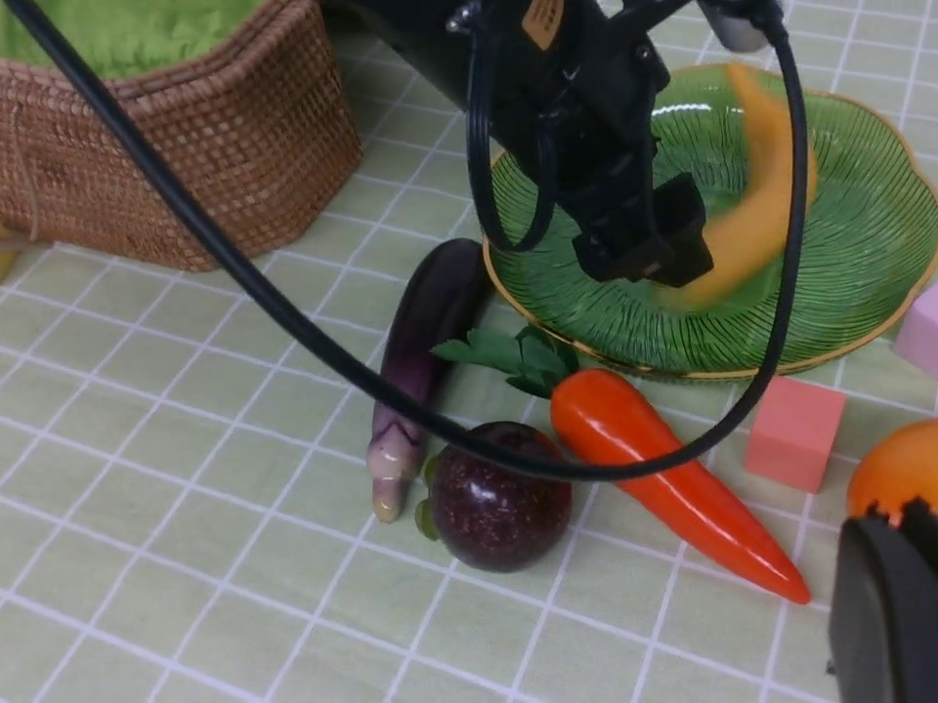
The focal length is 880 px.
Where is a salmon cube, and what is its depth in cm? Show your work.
Position in the image: (795, 433)
Opposite edges: (779, 482), (808, 384)
Span in pixels = sqrt((808 - 779)**2 + (482 - 384)**2) = 102 px
Physical span ~ 4.8 cm
Distance = focal length * physical span / span in pixels = 880 * 4.8 / 102 = 41.4 cm
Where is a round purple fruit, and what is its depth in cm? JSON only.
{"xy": [498, 497], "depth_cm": 35.9}
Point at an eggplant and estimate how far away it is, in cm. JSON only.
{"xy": [421, 332], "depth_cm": 44.2}
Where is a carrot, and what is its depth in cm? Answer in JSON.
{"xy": [708, 512], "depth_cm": 38.3}
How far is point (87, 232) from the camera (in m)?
0.52
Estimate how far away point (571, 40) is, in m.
0.32
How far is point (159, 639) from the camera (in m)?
0.39
